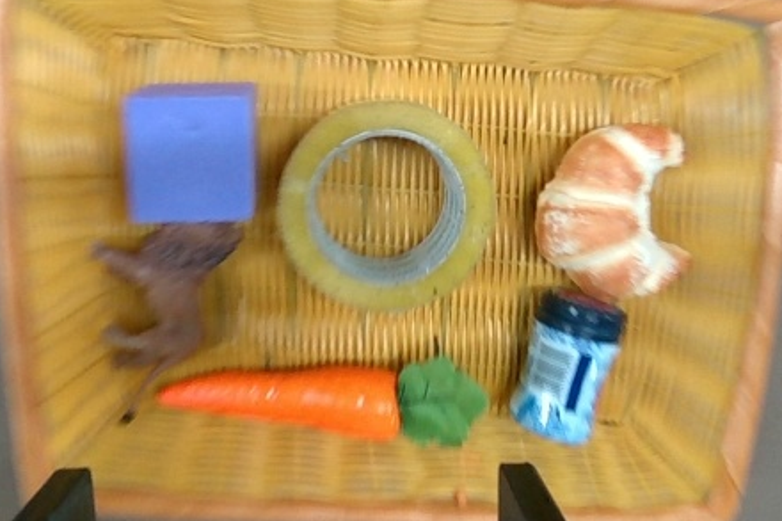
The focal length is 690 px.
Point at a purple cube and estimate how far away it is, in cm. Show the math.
Location: (191, 132)
Endpoints: (127, 154), (255, 151)
Apparent size = √((255 − 127)² + (154 − 151)²) = 128 px
Physical size ≈ 6.1 cm
Depth = focal length × physical size ÷ apparent size = 690 × 6.1 ÷ 128 = 32.9 cm
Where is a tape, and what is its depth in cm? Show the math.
Location: (397, 283)
Endpoints: (278, 205), (494, 205)
Apparent size = 494 − 278 = 216 px
Physical size ≈ 11.2 cm
Depth = focal length × physical size ÷ apparent size = 690 × 11.2 ÷ 216 = 35.8 cm
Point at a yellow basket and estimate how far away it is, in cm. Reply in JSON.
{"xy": [535, 63], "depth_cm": 37.7}
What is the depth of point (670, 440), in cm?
40.2
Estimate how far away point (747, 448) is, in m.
0.368
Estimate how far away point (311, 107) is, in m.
0.388
